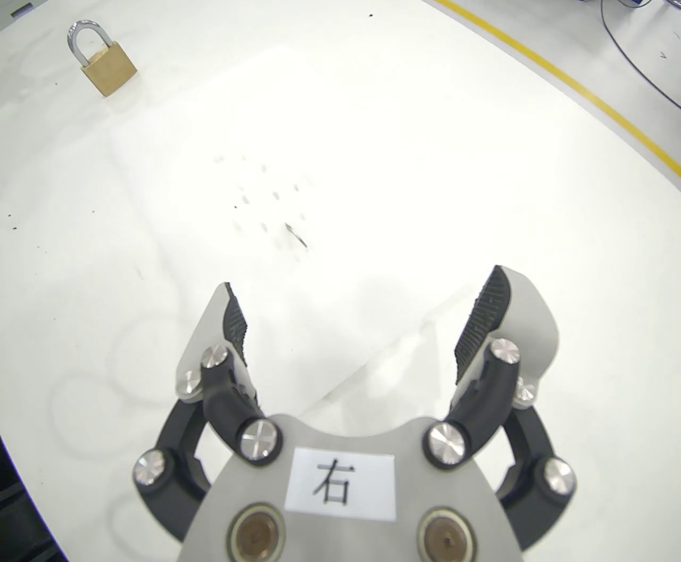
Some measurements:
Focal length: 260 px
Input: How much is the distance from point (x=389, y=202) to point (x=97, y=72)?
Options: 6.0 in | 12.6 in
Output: 12.6 in
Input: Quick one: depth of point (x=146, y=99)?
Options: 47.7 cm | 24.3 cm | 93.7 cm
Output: 24.3 cm
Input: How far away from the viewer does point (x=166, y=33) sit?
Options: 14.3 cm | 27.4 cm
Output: 27.4 cm
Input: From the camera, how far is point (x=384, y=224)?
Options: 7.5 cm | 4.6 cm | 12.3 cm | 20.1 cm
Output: 20.1 cm
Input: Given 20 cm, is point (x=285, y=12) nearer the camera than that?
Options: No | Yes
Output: No
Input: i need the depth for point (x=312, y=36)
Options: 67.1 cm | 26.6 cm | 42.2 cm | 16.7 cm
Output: 26.6 cm
